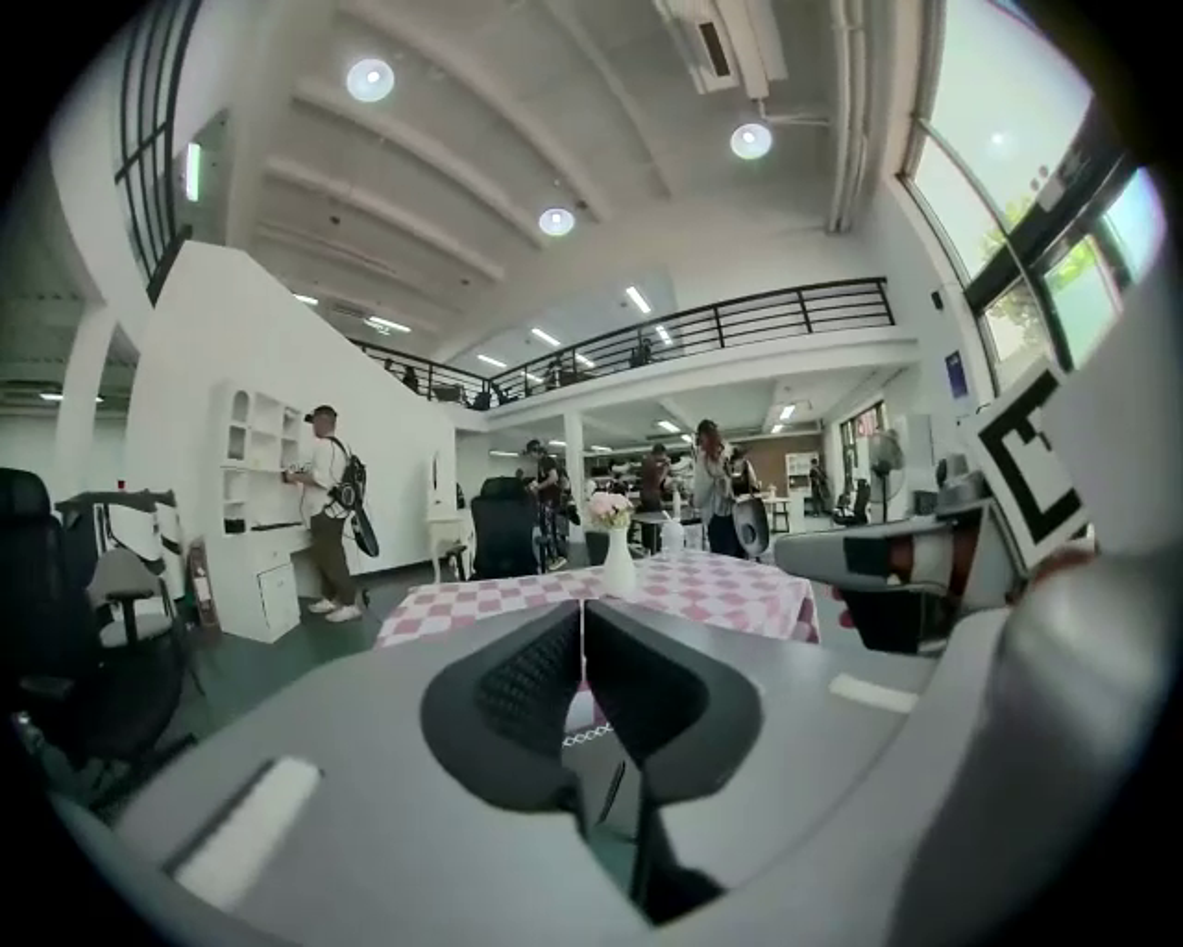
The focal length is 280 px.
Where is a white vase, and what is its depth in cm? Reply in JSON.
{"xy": [618, 578], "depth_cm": 75.2}
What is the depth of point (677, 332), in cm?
372.7
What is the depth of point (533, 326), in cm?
539.9
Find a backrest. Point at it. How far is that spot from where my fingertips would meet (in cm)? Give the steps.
Where the fingertips would meet: pixel (598, 597), depth ≈ 11.0 cm
Backrest: pixel (503, 524), depth ≈ 195.4 cm
Forward = object depth - fingertip depth = 195.4 - 11.0 = 184.4 cm
Right of the fingertips ≈ -55.5 cm
Down from the fingertips ≈ 34.0 cm
Distance = √(forward² + right² + down²) = √(184.4² + (-55.5)² + 34.0²) = 195.5 cm
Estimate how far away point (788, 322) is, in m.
2.829
